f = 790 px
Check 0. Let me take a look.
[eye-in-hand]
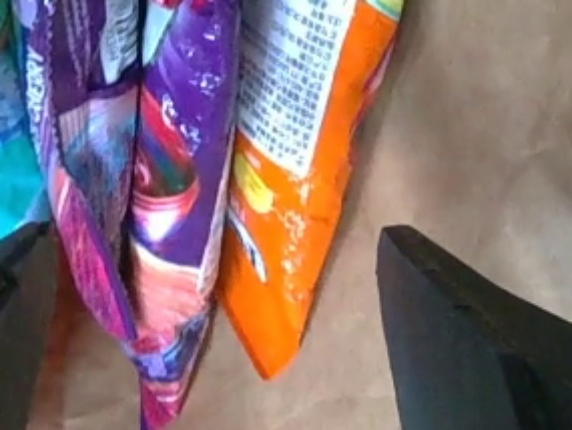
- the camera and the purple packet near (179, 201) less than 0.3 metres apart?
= Yep
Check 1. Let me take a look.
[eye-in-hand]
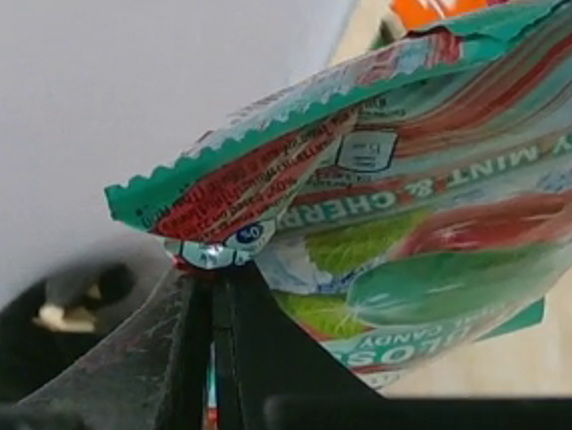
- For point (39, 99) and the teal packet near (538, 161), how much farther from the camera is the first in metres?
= 0.40
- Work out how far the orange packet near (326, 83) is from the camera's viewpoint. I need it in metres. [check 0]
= 0.17
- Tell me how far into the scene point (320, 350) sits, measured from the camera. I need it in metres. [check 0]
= 0.22
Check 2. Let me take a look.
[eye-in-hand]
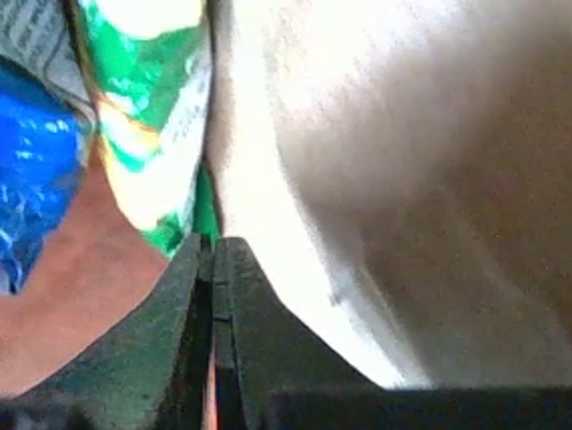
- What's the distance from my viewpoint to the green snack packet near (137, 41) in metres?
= 0.15
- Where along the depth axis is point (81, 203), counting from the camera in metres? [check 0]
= 0.18
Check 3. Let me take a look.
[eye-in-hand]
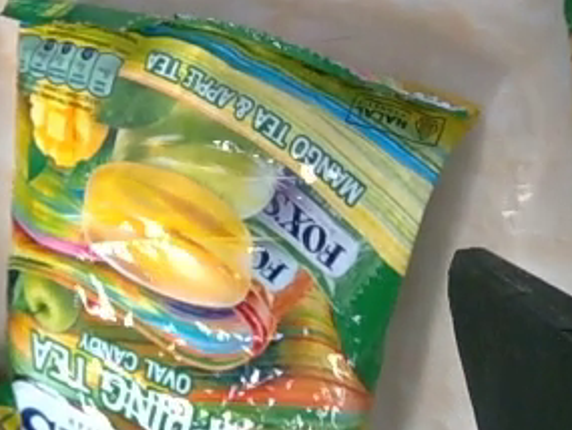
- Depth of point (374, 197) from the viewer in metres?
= 0.17
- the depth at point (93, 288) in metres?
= 0.21
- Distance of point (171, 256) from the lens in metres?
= 0.19
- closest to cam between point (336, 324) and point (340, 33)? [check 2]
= point (340, 33)
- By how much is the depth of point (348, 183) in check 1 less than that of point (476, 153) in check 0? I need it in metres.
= 0.05
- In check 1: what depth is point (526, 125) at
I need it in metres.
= 0.13
